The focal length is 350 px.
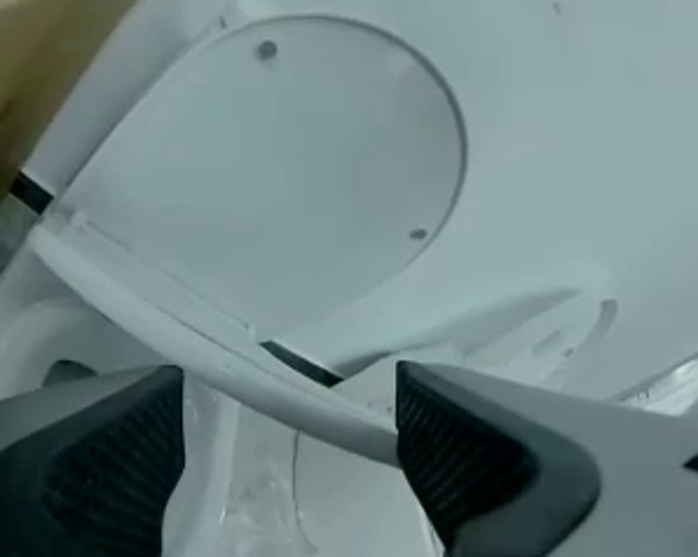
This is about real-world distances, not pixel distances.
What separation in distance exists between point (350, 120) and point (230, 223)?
0.580 ft

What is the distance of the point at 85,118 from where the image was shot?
0.475 m

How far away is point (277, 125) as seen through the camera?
301mm

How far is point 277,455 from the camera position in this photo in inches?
42.61

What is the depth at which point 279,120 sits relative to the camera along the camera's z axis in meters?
0.298

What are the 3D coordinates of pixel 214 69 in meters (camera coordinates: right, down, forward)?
(-0.111, -0.174, 0.248)

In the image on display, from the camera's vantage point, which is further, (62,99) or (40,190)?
(40,190)

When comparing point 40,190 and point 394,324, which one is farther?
point 394,324

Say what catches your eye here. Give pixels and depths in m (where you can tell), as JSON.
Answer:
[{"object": "toilet seat", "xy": [162, 305]}, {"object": "lid", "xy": [272, 150], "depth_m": 0.321}]

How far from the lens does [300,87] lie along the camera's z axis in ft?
0.912

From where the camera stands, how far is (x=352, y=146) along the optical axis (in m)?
0.332

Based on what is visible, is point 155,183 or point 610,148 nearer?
point 155,183

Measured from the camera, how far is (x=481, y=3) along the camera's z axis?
41.0cm

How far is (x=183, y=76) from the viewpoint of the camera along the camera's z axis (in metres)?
0.245

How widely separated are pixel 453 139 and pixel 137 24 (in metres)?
0.474

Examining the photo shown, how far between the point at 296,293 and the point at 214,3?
0.429 meters

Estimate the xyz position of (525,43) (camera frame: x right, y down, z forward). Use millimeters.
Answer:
(294, -352, 460)

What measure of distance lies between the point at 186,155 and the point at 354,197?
184 mm
